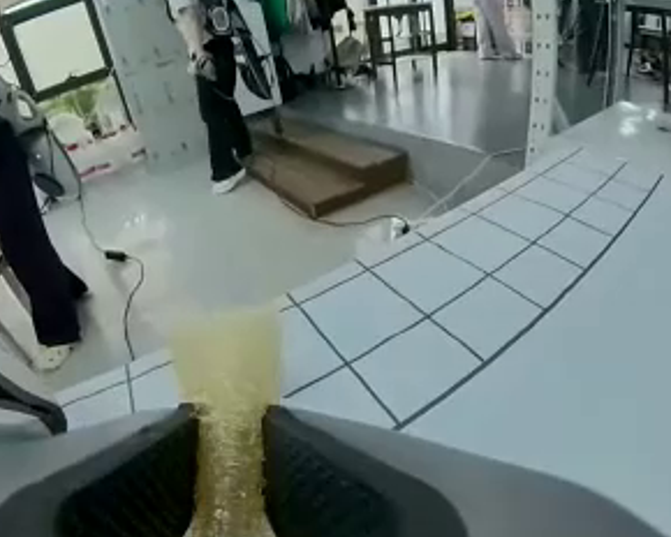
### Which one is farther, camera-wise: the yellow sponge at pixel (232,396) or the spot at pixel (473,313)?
the spot at pixel (473,313)

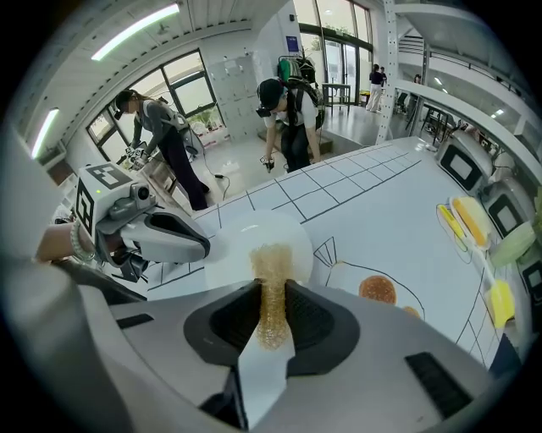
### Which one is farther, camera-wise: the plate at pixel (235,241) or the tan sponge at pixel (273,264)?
the plate

